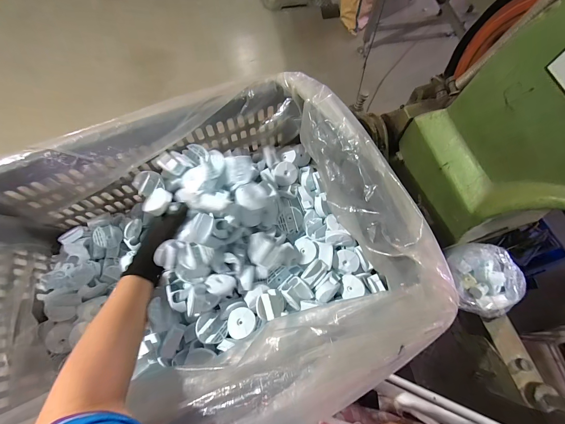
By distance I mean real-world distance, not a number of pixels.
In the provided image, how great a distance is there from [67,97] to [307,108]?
2.55 meters

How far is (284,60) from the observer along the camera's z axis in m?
2.02

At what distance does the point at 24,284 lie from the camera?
45.8cm

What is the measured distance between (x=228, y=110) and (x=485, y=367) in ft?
2.13

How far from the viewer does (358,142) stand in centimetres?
39.4

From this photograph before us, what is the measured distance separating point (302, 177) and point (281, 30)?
6.885 feet

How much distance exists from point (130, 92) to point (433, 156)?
8.603 feet

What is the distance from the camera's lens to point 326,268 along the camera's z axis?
0.46 meters

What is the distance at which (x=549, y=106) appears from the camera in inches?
10.19

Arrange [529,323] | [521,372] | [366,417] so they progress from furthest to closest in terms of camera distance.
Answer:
[529,323] > [521,372] > [366,417]

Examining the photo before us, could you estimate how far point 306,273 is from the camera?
1.512 feet

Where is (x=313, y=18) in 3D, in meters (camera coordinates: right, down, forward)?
(0.252, -1.578, 2.188)

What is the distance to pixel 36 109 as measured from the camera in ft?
6.59

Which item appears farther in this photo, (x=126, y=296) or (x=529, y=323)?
(x=529, y=323)

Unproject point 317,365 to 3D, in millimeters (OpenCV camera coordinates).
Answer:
(39, 170, 298)

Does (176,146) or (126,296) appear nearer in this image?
(126,296)

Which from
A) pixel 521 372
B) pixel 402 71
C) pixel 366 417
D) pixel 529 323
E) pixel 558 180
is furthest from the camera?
pixel 402 71

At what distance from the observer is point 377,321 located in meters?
0.32

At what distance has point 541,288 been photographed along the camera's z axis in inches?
58.66

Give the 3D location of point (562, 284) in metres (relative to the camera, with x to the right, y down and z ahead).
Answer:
(1.486, 0.385, 1.429)

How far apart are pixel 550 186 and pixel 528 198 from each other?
25 millimetres

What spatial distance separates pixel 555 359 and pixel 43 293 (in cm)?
174.0

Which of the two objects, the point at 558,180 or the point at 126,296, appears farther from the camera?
the point at 126,296
